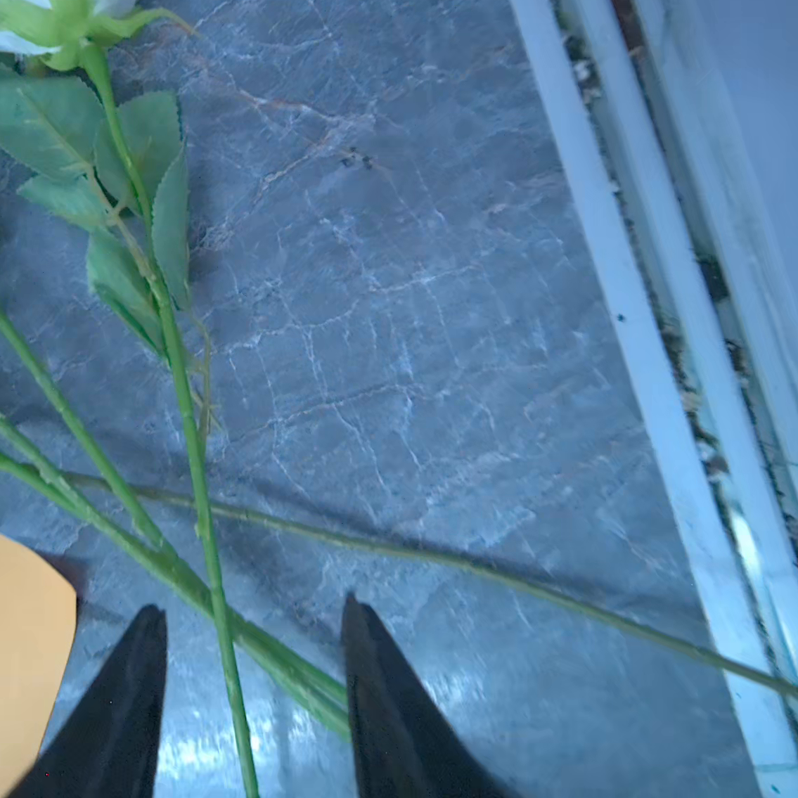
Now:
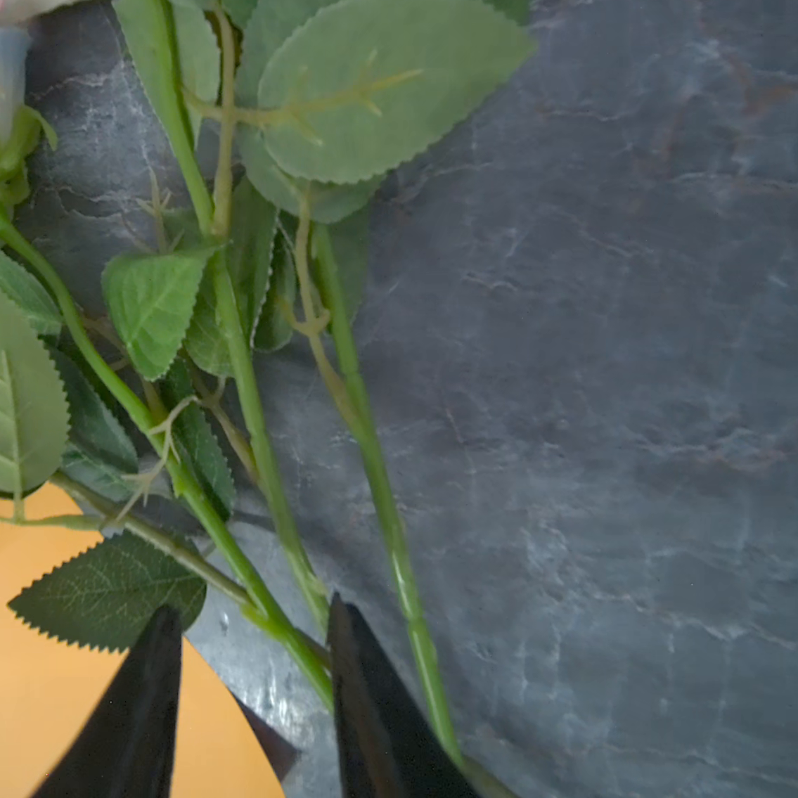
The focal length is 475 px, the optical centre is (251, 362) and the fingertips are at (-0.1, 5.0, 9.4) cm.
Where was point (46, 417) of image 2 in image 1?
out of view
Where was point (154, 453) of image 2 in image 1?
out of view
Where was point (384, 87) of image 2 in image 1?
out of view
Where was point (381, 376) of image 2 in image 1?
[31, 293]
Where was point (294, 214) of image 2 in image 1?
out of view
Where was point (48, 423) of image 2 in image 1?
out of view
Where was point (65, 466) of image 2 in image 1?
out of view
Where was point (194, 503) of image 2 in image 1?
out of view
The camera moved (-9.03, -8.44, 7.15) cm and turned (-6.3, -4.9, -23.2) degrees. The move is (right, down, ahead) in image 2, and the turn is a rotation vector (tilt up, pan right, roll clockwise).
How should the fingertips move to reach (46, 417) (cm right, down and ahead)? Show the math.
In image 1: out of view, so can't triangulate
Estimated depth: about 12.1 cm
Right of the camera = (x - centre x) * depth / focal length = (46 - 251) * 12.1 / 475 = -5.2 cm
Down from the camera = (y - centre y) * depth / focal length = (417 - 362) * 12.1 / 475 = 1.4 cm
From the fingertips = (right, down, depth) - fingertips = (-5.2, 1.4, 12.1) - (-0.1, 5.0, 9.4) = (-5.1, -3.6, 2.7) cm
Would the fingertips close on that exact spot? no
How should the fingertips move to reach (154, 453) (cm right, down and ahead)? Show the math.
In image 1: out of view, so can't triangulate
Estimated depth: about 13.6 cm
Right of the camera: about -2.8 cm
Down from the camera: about 2.4 cm
From the fingertips = (right, down, depth) - fingertips = (-2.8, 2.4, 13.6) - (-0.1, 5.0, 9.4) = (-2.7, -2.6, 4.2) cm
Would the fingertips close on that exact spot? no
